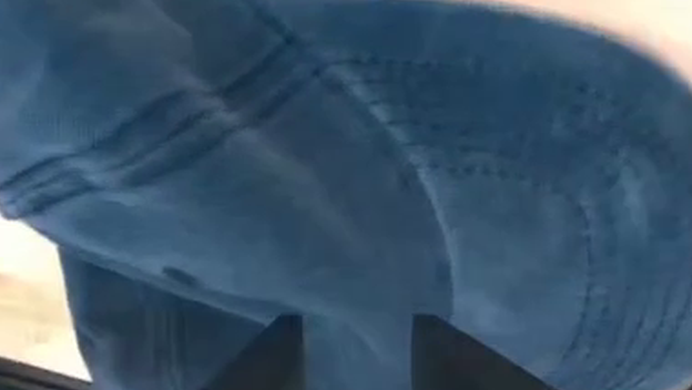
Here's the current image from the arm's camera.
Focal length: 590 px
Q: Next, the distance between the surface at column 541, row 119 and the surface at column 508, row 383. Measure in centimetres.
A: Around 9.2 centimetres
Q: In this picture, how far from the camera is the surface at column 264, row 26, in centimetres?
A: Around 14.3 centimetres
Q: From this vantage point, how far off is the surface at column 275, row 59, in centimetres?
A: Around 14.2 centimetres
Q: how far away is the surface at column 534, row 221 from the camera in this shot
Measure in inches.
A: Around 6.4 inches
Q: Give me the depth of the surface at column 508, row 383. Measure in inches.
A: Around 3.0 inches
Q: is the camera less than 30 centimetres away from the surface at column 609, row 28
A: Yes
